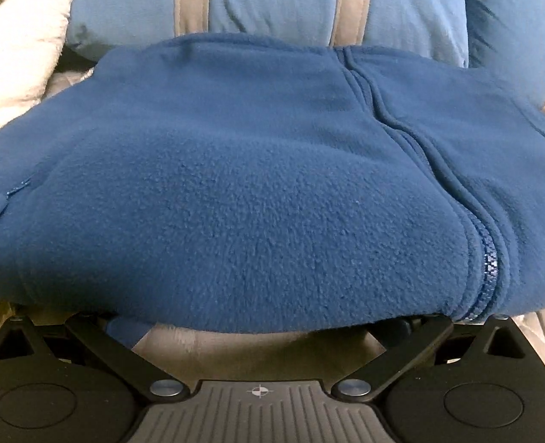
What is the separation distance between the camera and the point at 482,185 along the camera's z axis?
11.8 cm

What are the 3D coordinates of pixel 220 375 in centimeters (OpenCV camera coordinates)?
(-1.9, 5.8, 10.8)

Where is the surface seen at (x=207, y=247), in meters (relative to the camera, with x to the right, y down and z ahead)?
(-0.019, 0.008, 0.090)

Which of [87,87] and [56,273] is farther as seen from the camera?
[87,87]

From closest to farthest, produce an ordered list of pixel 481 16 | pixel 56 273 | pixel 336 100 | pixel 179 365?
pixel 56 273, pixel 179 365, pixel 336 100, pixel 481 16

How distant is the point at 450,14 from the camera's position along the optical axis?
313 millimetres

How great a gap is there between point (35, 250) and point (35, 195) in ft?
0.073

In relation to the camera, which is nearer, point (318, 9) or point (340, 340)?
point (340, 340)

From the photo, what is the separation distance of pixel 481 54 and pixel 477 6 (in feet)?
0.245

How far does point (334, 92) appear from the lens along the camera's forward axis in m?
0.208

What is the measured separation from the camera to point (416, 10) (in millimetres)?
308

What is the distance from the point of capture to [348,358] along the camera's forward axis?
11.4 centimetres

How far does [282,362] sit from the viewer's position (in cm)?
11.3

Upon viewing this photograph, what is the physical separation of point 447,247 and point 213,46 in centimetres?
26.1

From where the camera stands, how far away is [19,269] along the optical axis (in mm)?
82

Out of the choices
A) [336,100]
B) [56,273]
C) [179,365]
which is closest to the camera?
[56,273]

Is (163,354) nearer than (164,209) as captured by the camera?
No

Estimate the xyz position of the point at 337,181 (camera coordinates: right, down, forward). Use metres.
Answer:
(0.021, -0.013, 0.101)

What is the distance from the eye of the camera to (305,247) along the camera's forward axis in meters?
0.092

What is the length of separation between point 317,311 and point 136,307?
56 millimetres

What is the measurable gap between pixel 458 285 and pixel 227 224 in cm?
7.8

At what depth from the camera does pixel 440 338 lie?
7.8cm
